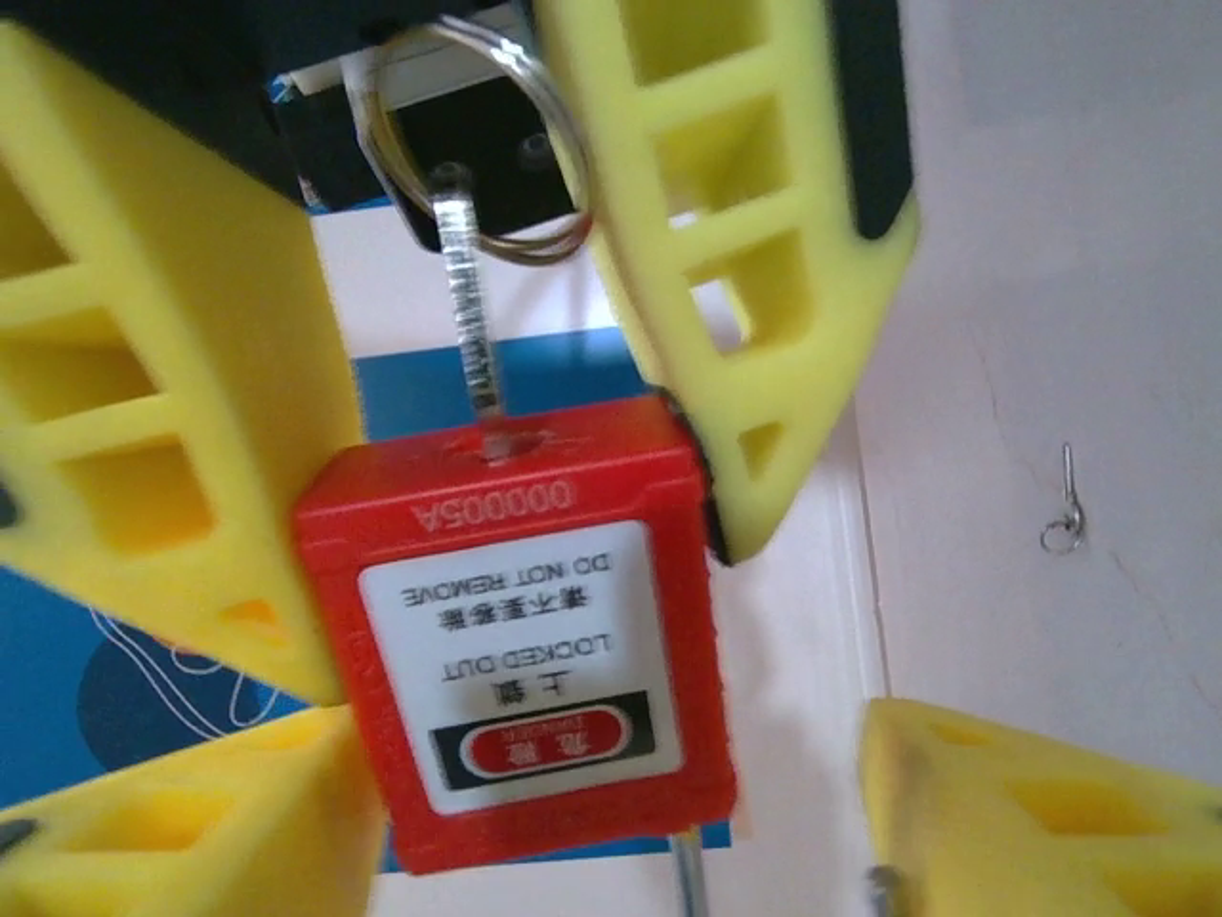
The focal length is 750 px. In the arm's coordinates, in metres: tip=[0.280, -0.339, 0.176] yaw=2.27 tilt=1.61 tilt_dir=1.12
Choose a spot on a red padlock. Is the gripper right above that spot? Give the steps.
Red padlock: pixel (516, 640)
Where the gripper would land: right of the picture
Gap right in the picture ≈ -0.029 m
Gap up in the picture ≈ 0.001 m
Picture right, in the arm's axes = (cos(yaw), sin(yaw)) = (cos(2.27), sin(2.27)) = (-0.644, 0.765)
Picture up, in the arm's axes = (-sin(yaw), cos(yaw)) = (-0.765, -0.644)
Move = gap right * picture right + gap up * picture up = -0.029 * (-0.644, 0.765) + 0.001 * (-0.765, -0.644) = (0.018, -0.023) m
Target = tip + move = (0.280, -0.339) + (0.018, -0.023) = (0.298, -0.362) m
Length of the move = sqrt(0.018^2 + (-0.023)^2) = 0.029 m
Lined up (within 0.02 m)? 0.029 >= 0.02, so no
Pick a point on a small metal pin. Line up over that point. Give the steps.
Small metal pin: pixel (1074, 514)
Where the gripper would land: right of the picture
Gap right in the picture ≈ 0.147 m (measured parallel to the ground, though from here the point appears left of the landing spot)
Gap up in the picture ≈ -0.126 m
Picture right, in the arm's axes = (cos(yaw), sin(yaw)) = (cos(2.27), sin(2.27)) = (-0.644, 0.765)
Picture up, in the arm's axes = (-sin(yaw), cos(yaw)) = (-0.765, -0.644)
Move = gap right * picture right + gap up * picture up = 0.147 * (-0.644, 0.765) + (-0.126) * (-0.765, -0.644) = (0.002, 0.194) m
Target = tip + move = (0.280, -0.339) + (0.002, 0.194) = (0.282, -0.145) m
Length of the move = sqrt(0.002^2 + 0.194^2) = 0.194 m
Lined up already (within 0.02 m)? 0.194 >= 0.02, so no
